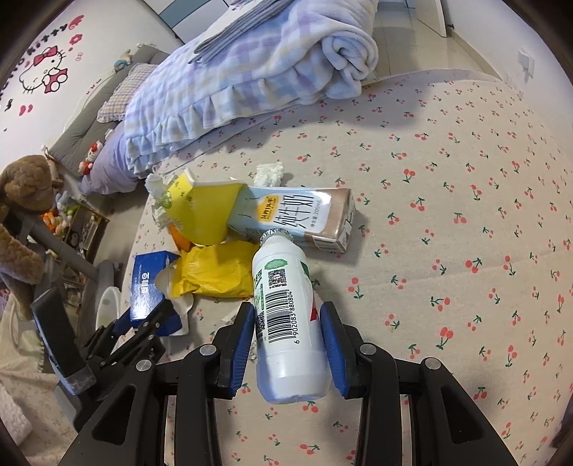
[request] In terms of distance to the camera, which is greater: the milk carton @ (297, 219) or the white plastic bottle @ (287, 319)?
[reply] The milk carton
[request] Give me the width of the white plastic bottle @ (287, 319), please.
[reply] 32 mm
[request] Please estimate how far the white plastic bottle @ (287, 319) lies from the milk carton @ (297, 219).
[reply] 101 mm
